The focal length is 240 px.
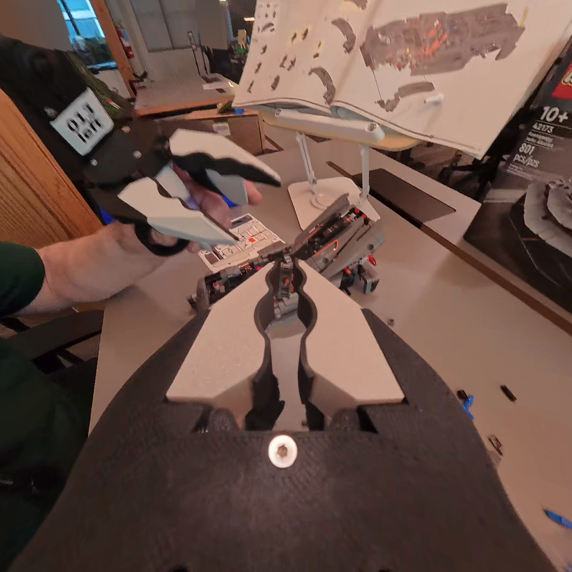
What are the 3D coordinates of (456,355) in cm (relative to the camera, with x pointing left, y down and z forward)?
(-21.3, 8.7, 30.0)

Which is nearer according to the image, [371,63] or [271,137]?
[371,63]

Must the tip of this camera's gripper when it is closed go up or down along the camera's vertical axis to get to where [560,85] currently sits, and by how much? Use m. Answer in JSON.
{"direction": "up", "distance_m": 0.215}

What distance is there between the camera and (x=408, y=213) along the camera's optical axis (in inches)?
20.28

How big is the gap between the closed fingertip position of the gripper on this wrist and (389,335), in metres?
0.08

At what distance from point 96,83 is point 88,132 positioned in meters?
2.19

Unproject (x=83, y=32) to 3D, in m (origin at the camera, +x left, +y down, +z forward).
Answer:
(3.531, -4.425, 4.186)

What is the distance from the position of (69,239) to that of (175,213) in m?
0.71

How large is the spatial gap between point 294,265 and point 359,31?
0.47 m

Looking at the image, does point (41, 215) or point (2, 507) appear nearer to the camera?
point (2, 507)

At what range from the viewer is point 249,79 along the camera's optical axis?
493 mm

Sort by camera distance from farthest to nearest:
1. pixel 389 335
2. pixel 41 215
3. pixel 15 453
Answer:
pixel 41 215 → pixel 15 453 → pixel 389 335

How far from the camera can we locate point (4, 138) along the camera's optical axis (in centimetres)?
49.3

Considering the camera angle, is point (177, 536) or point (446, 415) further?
point (446, 415)

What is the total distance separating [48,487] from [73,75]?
40.8 cm

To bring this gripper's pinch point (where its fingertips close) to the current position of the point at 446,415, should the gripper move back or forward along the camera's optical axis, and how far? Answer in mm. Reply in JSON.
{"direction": "back", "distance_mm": 92}

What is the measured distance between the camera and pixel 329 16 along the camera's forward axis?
39.4cm

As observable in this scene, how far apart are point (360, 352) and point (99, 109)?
0.842 feet

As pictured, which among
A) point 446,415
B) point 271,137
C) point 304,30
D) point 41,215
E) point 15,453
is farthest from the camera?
point 271,137

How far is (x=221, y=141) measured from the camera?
0.18 metres

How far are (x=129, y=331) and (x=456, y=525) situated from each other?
0.41 meters

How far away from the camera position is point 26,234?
60.1 cm

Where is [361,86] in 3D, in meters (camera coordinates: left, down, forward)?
(-0.112, -0.296, 0.356)

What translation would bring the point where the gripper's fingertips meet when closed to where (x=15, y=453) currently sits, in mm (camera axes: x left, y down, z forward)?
(291, 195, 105)

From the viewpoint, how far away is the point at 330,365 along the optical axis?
0.07 m

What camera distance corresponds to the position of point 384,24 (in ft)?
1.12

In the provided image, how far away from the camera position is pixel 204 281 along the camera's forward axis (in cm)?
35.1
